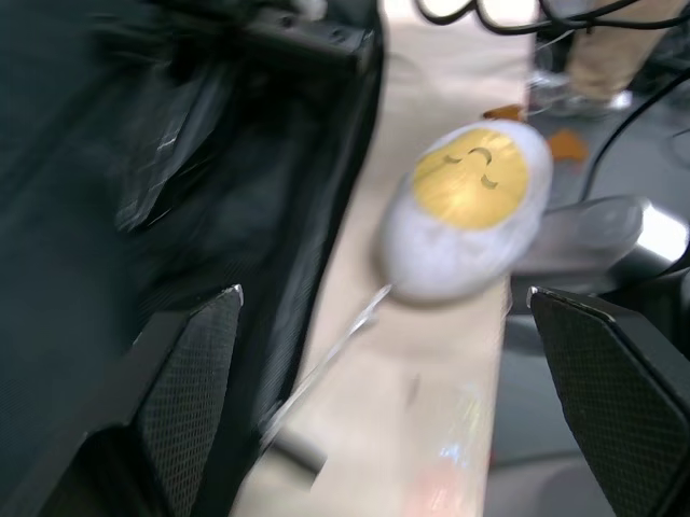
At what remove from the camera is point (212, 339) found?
83mm

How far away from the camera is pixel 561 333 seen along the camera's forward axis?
0.295 ft

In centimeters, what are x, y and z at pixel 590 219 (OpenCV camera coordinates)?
(22.7, -3.5, 39.1)

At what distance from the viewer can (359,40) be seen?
0.18 m

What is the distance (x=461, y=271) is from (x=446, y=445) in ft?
0.23

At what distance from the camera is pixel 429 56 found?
0.26 m

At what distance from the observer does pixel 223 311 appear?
92 millimetres

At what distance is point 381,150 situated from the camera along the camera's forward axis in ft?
0.76

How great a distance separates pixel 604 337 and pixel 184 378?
0.237 ft

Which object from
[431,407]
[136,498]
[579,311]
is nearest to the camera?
[136,498]

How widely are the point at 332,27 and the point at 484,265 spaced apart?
120 mm

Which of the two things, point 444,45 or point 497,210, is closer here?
point 497,210

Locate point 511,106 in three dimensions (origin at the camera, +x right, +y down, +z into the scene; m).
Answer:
(0.096, -0.087, 0.244)

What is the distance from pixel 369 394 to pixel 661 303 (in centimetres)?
24.6

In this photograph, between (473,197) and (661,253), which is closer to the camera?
(473,197)

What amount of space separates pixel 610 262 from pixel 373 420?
0.30 metres

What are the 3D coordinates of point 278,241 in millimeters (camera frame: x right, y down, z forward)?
(-29, -7, 183)

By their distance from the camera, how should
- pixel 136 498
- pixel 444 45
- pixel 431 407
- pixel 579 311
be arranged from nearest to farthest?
pixel 136 498 → pixel 579 311 → pixel 431 407 → pixel 444 45

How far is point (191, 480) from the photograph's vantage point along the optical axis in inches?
2.80

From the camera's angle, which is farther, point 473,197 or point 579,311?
point 473,197

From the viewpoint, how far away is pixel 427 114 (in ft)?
0.79

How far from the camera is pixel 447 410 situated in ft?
0.57

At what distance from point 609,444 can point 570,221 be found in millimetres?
382
